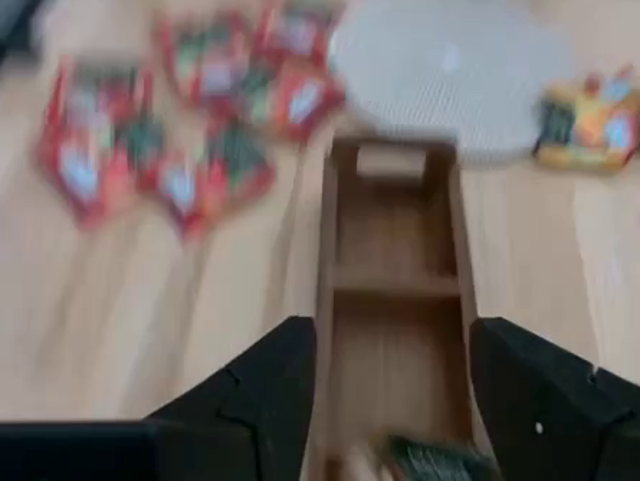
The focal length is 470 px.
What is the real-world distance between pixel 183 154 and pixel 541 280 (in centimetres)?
24.8

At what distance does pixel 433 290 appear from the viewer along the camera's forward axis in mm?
229

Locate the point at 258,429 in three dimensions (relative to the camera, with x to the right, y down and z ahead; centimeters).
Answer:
(-0.8, 2.5, 6.1)

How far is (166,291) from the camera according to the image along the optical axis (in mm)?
276

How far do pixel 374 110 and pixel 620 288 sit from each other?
20.8 centimetres

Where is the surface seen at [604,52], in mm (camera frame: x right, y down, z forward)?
(254, -168, 402)

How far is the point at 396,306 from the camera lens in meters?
0.252

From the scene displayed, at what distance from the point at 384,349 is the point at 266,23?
28.9cm

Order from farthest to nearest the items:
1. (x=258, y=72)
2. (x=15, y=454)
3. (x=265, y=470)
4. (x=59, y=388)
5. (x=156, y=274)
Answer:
(x=258, y=72)
(x=156, y=274)
(x=59, y=388)
(x=265, y=470)
(x=15, y=454)

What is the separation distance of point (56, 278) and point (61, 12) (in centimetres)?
25.3

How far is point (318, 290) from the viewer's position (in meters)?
0.231

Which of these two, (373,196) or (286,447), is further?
(373,196)

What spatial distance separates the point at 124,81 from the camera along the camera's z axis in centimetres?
36.0

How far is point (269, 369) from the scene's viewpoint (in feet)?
0.247

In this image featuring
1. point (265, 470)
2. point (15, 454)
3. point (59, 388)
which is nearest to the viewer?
point (15, 454)

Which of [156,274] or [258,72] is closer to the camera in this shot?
[156,274]

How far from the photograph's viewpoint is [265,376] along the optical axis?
73 millimetres

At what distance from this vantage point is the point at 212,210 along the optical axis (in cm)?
29.9

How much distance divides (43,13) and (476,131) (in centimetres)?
36.5

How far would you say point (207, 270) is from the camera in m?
0.284

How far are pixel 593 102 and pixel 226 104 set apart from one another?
278 millimetres

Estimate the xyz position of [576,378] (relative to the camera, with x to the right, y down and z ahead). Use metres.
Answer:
(0.039, 0.021, 0.069)
